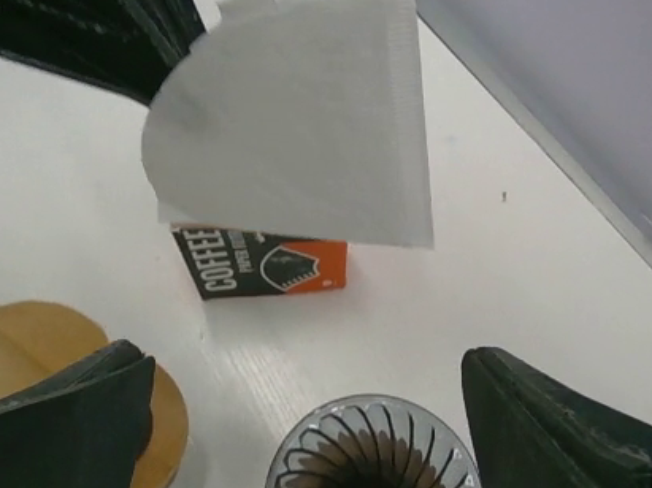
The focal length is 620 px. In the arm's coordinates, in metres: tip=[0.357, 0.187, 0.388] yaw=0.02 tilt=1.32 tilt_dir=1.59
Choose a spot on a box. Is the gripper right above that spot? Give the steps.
Box: at (230, 262)
Going straight down, the gripper lands at: (310, 472)
Error right in the image ≈ -0.067 m
Error up in the image ≈ 0.180 m
Image right, in the arm's axes = (cos(yaw), sin(yaw)) = (cos(0.02), sin(0.02)) = (1.000, 0.020)
Image up, in the arm's axes = (-sin(yaw), cos(yaw)) = (-0.020, 1.000)
Move = error right × image right + error up × image up = -0.067 × (1.000, 0.020) + 0.180 × (-0.020, 1.000) = (-0.071, 0.179) m
Goal = tip + move = (0.357, 0.187) + (-0.071, 0.179) = (0.286, 0.366) m
Length of the move = √((-0.071)² + 0.179²) = 0.193 m
Lined up (within 0.02 m)? 0.193 ≥ 0.02, so no
